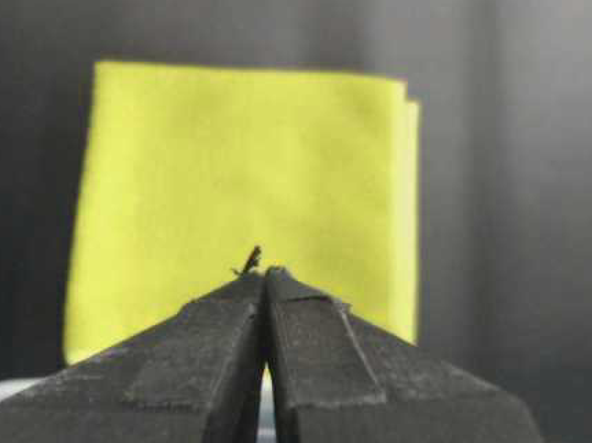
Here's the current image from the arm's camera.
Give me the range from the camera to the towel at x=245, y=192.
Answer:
roughly 0.397m
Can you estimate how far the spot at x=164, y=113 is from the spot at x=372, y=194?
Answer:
roughly 0.103m
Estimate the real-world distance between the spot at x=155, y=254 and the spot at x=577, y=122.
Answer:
roughly 0.211m
